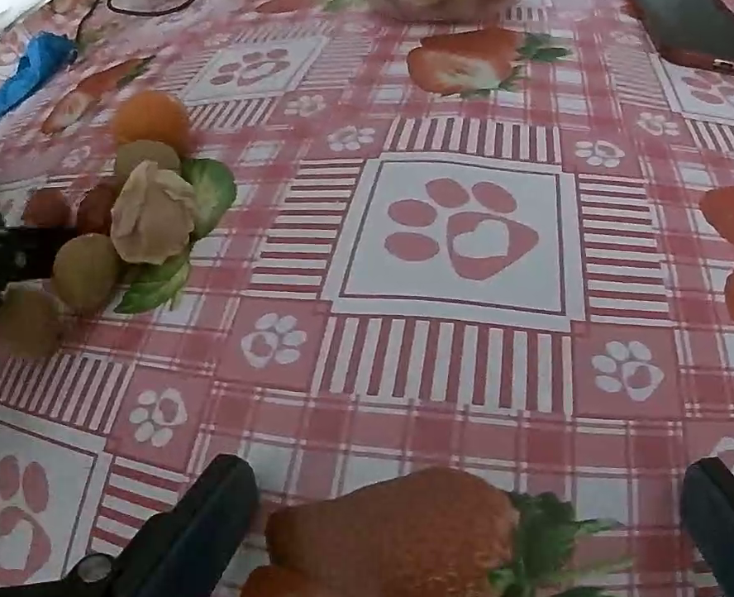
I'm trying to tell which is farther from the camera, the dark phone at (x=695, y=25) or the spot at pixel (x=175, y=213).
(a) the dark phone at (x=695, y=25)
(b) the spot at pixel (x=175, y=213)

(a)

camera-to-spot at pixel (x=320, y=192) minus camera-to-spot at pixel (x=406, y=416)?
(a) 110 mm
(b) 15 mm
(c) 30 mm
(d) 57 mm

(d)

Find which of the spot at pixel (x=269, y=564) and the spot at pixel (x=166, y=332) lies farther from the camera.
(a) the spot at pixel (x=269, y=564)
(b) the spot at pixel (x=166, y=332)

(b)

